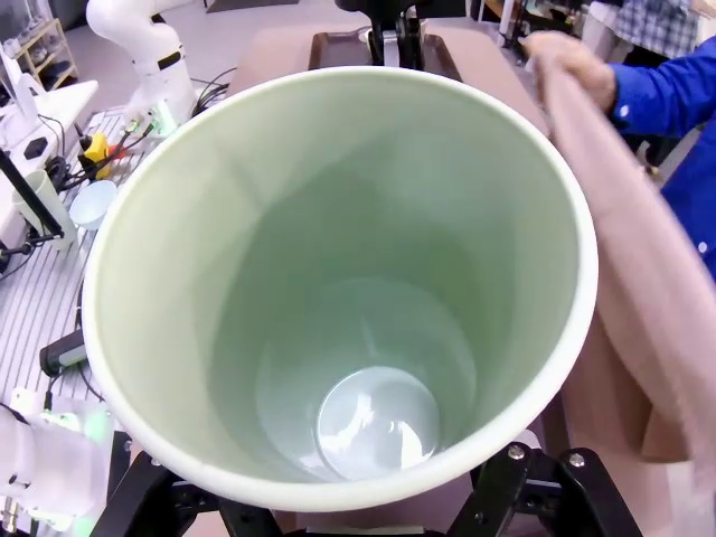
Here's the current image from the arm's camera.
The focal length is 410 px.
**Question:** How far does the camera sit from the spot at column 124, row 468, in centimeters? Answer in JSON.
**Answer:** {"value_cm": 45.3}

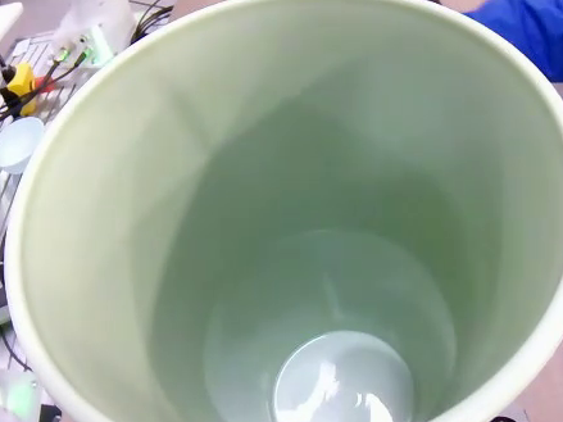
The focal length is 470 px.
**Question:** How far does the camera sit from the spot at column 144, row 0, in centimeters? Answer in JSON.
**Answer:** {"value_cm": 243.8}

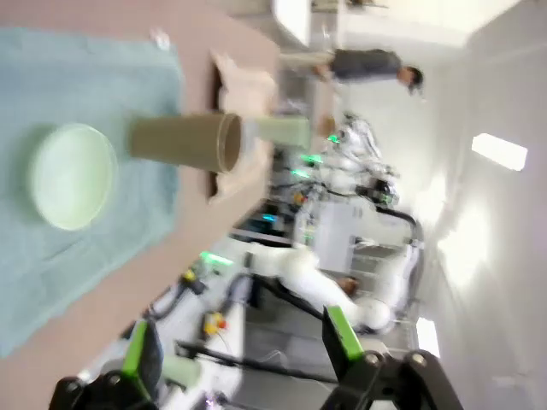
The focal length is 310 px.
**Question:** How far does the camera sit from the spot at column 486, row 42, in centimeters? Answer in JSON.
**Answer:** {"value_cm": 240.1}

